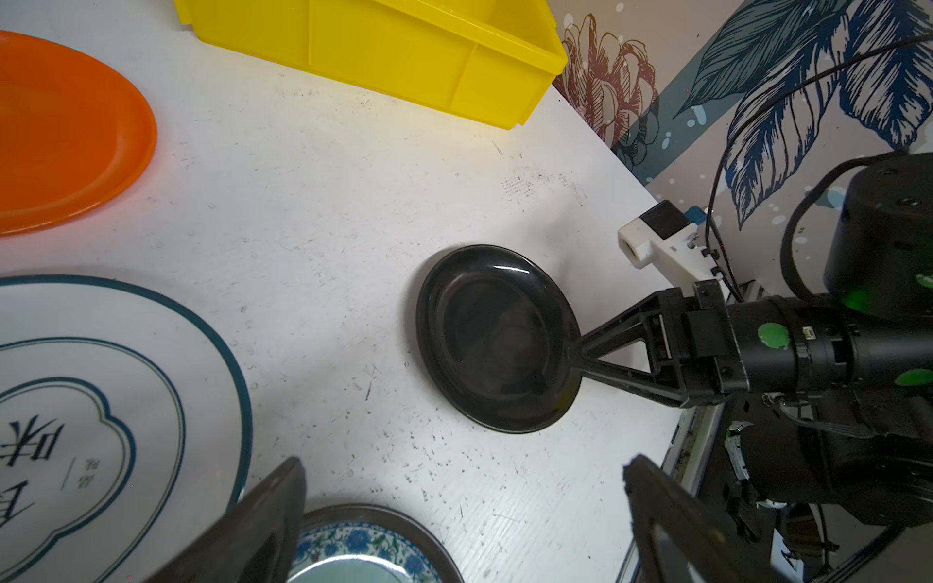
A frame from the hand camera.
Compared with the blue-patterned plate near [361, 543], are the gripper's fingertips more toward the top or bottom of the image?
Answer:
The gripper's fingertips are closer to the top edge than the blue-patterned plate near [361, 543].
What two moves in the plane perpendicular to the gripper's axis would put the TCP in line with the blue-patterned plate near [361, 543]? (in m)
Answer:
In the gripper's frame, pointing the fingers straight at the blue-patterned plate near [361, 543] calls for a shift of 0.057 m to the left and 0.113 m down.
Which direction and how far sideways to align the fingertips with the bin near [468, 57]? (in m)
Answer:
From here, 0.004 m to the right.
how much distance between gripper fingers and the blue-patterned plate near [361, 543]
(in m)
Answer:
That's about 0.132 m.
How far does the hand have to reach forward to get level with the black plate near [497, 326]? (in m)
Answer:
About 0.176 m.
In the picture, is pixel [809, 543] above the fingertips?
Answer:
No.
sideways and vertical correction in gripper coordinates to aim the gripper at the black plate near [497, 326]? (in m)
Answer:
The sideways and vertical offset from the gripper's axis to the black plate near [497, 326] is 0.029 m to the right and 0.071 m down.
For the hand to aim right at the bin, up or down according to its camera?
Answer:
Up from the camera's view.
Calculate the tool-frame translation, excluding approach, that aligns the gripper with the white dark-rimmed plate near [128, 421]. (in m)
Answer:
It's 0.171 m to the left and 0.045 m down in the gripper's frame.
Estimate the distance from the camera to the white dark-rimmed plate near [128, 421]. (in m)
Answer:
The depth is 0.166 m.
